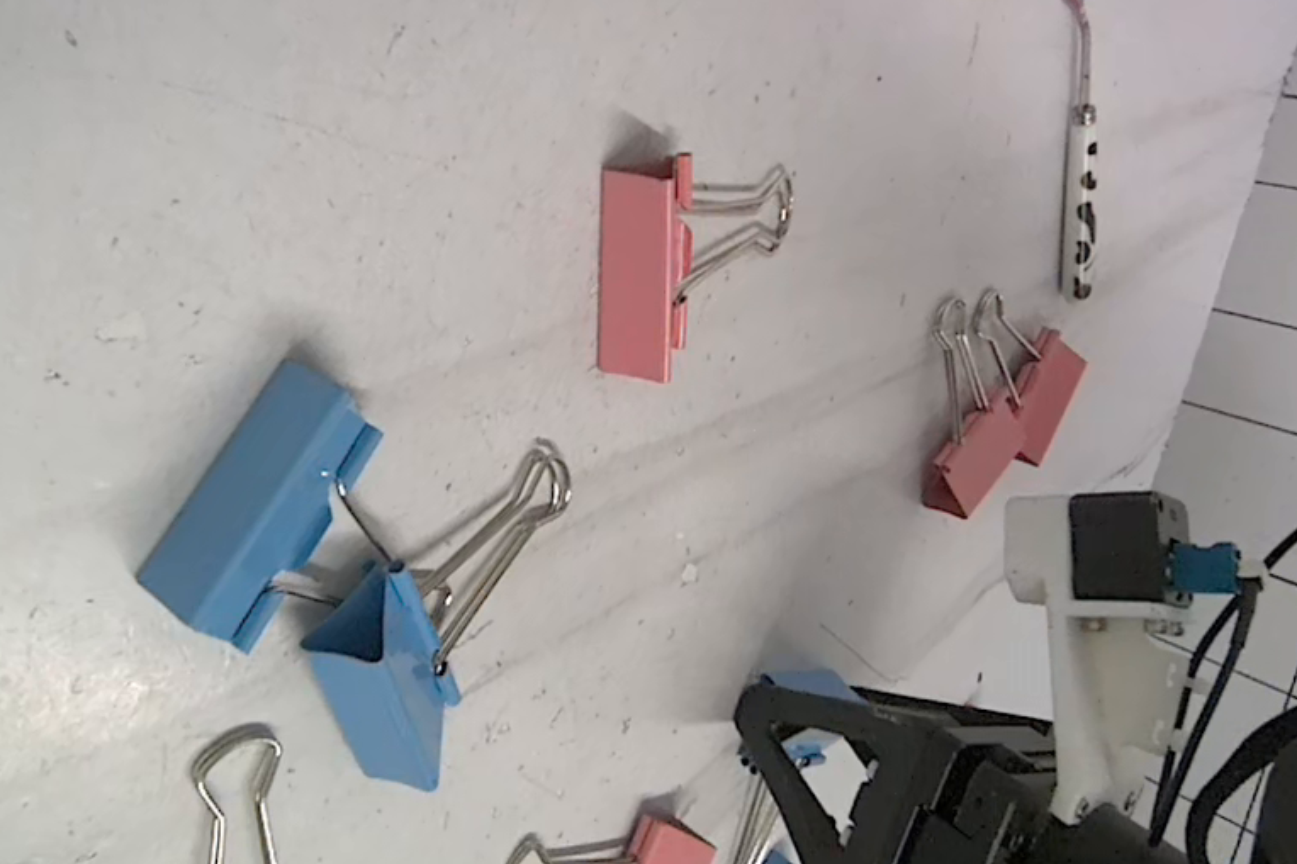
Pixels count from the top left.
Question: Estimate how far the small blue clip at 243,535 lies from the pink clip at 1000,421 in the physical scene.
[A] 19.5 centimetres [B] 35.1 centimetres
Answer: [B]

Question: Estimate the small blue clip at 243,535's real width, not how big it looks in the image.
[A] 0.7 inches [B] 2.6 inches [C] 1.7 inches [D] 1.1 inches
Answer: [D]

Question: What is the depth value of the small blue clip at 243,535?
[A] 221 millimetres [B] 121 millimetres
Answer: [A]

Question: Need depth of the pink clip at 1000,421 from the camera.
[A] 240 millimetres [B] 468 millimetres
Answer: [B]

